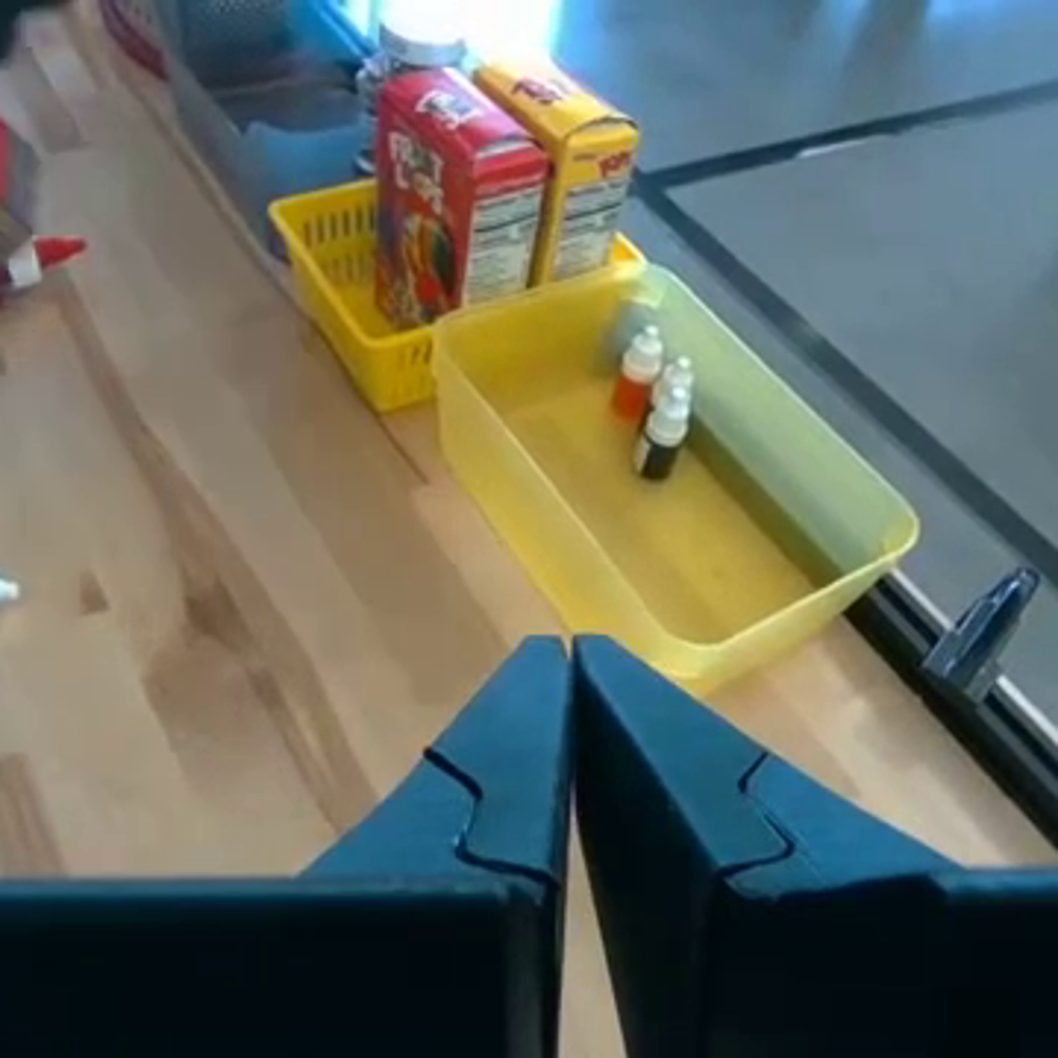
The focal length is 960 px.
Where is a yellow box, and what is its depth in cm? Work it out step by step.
Position in the image: (577, 127)
Edge pixels: (546, 66), (601, 264)
Apparent size = sqrt((601 - 546)**2 + (264 - 66)**2) = 205 px
Physical size ~ 8.9 cm
Depth = focal length * physical size / apparent size = 960 * 8.9 / 205 = 41.7 cm
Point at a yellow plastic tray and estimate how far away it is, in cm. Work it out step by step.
Position in the image: (700, 562)
Edge pixels: (533, 576), (753, 356)
Apparent size = sqrt((753 - 533)**2 + (576 - 356)**2) = 311 px
Physical size ~ 13.7 cm
Depth = focal length * physical size / apparent size = 960 * 13.7 / 311 = 42.3 cm
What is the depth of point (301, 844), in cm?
32.3
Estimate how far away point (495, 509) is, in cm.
41.2
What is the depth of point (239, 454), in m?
0.428
